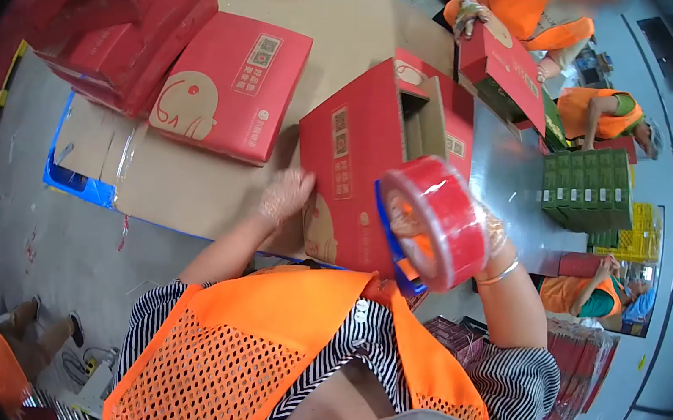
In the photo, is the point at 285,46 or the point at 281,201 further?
the point at 285,46

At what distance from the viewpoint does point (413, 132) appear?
1.371 ft

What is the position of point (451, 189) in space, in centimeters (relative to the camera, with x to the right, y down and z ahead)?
(8.4, -1.5, 17.8)

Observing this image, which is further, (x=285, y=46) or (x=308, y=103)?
(x=308, y=103)

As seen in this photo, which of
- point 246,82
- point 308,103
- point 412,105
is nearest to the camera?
point 412,105

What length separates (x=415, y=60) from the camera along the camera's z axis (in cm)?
62.4

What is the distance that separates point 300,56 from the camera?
492mm

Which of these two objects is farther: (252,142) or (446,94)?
(446,94)

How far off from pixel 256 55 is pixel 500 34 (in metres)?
0.653

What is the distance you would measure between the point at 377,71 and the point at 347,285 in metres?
0.292

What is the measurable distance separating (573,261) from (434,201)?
1.719m

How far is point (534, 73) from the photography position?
0.568 m

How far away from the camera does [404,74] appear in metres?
0.591

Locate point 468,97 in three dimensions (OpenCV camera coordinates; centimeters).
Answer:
(38.2, -33.1, 63.6)

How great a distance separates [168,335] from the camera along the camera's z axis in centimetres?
15.6

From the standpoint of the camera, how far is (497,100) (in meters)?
0.586

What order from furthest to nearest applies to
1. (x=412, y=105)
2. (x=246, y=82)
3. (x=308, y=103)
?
(x=308, y=103), (x=246, y=82), (x=412, y=105)

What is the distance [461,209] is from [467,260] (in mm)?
40

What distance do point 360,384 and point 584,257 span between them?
1800mm

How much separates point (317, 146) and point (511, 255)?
1.296ft

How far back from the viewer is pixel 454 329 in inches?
57.75

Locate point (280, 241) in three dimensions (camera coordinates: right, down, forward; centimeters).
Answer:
(-12.6, 7.2, 57.6)

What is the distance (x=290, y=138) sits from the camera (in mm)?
592
